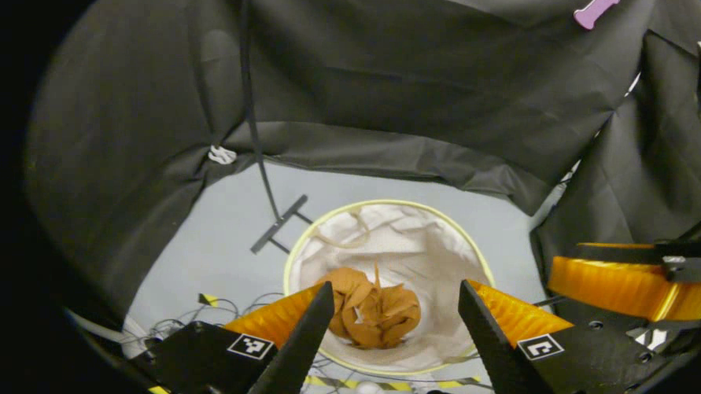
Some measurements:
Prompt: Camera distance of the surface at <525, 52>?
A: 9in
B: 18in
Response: B

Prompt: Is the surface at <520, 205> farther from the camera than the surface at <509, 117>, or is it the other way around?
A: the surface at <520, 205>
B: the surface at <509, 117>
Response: A

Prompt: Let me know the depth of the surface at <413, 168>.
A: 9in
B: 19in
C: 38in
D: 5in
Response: C

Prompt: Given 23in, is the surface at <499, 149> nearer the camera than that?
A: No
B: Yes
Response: A

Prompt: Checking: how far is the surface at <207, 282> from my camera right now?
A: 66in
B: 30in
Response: B

